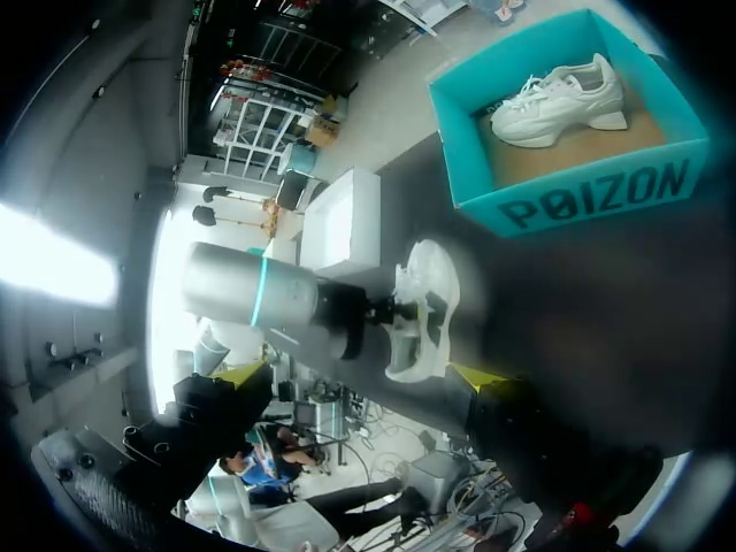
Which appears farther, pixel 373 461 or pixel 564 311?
pixel 373 461

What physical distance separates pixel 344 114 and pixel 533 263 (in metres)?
3.393

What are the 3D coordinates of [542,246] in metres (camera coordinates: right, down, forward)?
(0.295, -0.050, 0.311)

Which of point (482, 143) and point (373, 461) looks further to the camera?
point (373, 461)

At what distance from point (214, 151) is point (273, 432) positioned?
5298 millimetres

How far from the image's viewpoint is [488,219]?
1.012 feet

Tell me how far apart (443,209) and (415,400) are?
43.7 cm

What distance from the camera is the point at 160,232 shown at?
3341 millimetres

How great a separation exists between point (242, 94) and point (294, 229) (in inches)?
87.78

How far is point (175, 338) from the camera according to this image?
3268 mm

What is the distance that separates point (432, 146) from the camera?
534 mm

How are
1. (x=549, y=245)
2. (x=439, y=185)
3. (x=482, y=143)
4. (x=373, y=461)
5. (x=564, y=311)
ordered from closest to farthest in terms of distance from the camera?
(x=564, y=311), (x=549, y=245), (x=482, y=143), (x=439, y=185), (x=373, y=461)

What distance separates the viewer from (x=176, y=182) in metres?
3.609

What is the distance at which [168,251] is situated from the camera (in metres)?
3.470

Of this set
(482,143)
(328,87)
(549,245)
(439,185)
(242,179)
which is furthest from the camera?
(242,179)

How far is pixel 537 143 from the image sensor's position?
287mm

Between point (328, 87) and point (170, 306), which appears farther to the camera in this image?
point (170, 306)

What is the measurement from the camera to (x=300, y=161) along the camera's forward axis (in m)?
3.425

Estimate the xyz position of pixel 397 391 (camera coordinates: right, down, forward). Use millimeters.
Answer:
(92, 284, 553)

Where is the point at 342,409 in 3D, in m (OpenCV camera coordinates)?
(-0.167, 1.221, 2.000)

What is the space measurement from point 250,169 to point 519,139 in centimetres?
526.3

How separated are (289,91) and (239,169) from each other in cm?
243.7

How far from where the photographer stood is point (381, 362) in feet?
2.028
